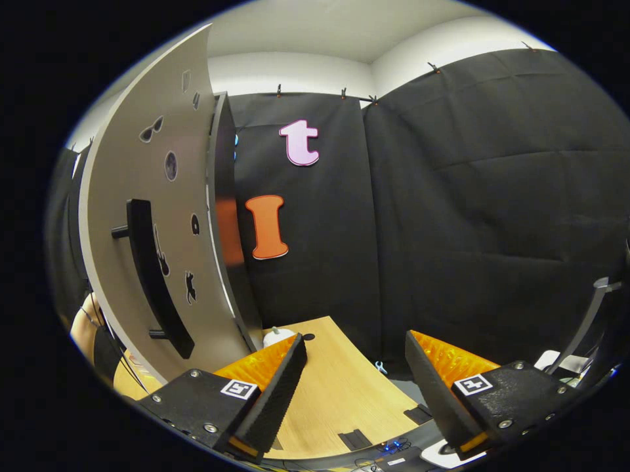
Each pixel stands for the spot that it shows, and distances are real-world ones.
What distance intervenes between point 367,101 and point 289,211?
104.2 cm

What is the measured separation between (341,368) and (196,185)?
0.742 meters

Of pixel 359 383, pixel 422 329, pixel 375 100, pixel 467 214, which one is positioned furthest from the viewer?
pixel 375 100

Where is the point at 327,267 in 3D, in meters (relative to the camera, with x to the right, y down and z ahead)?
(0.066, 0.202, 1.160)

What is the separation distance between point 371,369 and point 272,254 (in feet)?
2.544

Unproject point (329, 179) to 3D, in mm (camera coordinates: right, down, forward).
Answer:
(75, -355, 1133)

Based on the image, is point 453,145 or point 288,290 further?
point 288,290

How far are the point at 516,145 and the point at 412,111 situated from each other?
622 mm

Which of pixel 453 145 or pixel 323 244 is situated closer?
pixel 453 145

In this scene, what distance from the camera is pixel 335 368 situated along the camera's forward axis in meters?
0.592

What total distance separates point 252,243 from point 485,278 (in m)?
1.065

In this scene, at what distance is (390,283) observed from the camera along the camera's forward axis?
1175mm

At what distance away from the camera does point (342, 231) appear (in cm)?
116.8

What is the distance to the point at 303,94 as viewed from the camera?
1.058 meters

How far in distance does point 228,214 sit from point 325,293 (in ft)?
2.561

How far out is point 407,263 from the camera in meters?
1.036

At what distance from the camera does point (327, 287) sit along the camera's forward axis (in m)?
1.167

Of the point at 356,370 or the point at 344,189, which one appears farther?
the point at 344,189

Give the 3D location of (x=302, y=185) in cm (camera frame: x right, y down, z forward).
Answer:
(-7.1, -30.4, 109.9)

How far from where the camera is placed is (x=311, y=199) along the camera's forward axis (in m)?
1.115

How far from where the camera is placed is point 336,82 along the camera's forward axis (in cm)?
114.1

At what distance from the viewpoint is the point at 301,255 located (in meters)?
1.122

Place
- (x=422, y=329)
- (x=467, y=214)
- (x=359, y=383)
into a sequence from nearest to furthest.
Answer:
1. (x=359, y=383)
2. (x=467, y=214)
3. (x=422, y=329)
